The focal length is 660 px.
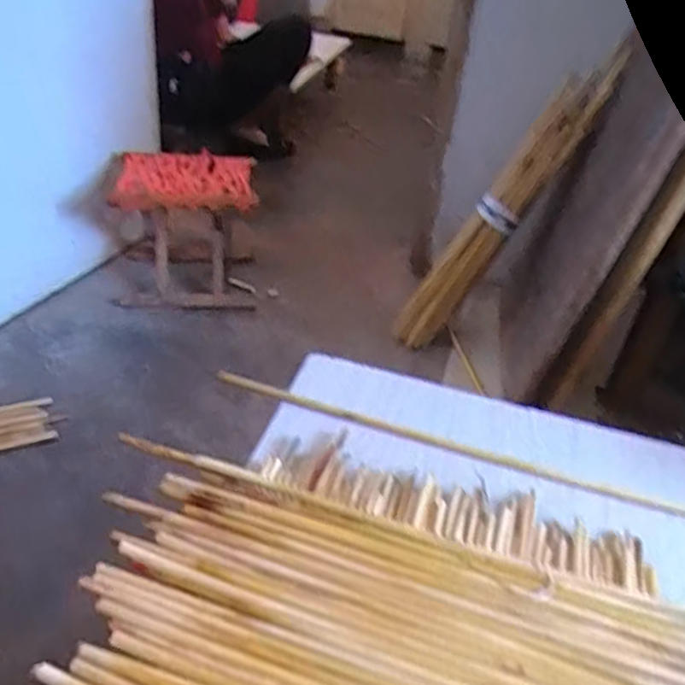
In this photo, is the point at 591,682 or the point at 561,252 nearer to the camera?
the point at 591,682

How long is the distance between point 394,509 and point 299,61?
4.619 feet

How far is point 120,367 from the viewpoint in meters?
1.218

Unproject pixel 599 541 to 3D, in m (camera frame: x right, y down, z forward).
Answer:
(0.231, 0.179, 0.594)

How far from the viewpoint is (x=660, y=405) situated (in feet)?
3.767

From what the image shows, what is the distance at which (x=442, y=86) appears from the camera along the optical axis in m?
1.297

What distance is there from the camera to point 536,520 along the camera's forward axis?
1.994 feet

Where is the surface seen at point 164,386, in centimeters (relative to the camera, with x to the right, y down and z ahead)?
(-32.3, 8.0, 119.6)

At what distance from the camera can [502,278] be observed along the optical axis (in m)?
1.291

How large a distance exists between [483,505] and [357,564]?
5.71 inches

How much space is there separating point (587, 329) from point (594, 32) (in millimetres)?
575

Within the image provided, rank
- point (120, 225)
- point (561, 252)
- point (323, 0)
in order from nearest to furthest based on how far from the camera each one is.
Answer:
point (561, 252) → point (120, 225) → point (323, 0)

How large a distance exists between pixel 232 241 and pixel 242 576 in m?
1.122

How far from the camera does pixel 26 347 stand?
1233 millimetres

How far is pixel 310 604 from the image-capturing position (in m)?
0.512

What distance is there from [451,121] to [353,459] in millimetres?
874

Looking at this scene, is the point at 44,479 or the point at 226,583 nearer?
the point at 226,583

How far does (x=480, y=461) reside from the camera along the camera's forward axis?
0.677 meters

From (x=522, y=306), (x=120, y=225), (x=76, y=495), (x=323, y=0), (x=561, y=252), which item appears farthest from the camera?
(x=323, y=0)

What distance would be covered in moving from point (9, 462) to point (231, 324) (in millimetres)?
487

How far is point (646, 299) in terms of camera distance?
1109 millimetres

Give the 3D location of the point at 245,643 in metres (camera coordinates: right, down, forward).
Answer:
(-0.071, 0.221, 0.484)

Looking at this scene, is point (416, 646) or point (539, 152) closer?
point (416, 646)
